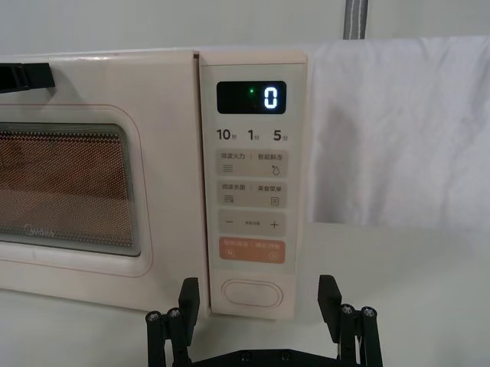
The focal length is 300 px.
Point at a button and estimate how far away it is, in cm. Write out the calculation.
Pixel: (249, 293)
Endpoints: (221, 290), (282, 296)
Span in the image = √((282 − 221)² + (296 − 290)²) = 61 px
True span ≈ 5.8 cm
Distance = focal length × true span / span in the image = 300 × 5.8 / 61 = 28.5 cm
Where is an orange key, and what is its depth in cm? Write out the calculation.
Pixel: (252, 251)
Endpoints: (219, 247), (284, 252)
Span in the image = √((284 − 219)² + (252 − 247)²) = 65 px
True span ≈ 5.9 cm
Distance = focal length × true span / span in the image = 300 × 5.9 / 65 = 27.2 cm
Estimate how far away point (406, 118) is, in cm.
51.4
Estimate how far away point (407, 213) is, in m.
0.565
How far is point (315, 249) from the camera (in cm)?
43.9
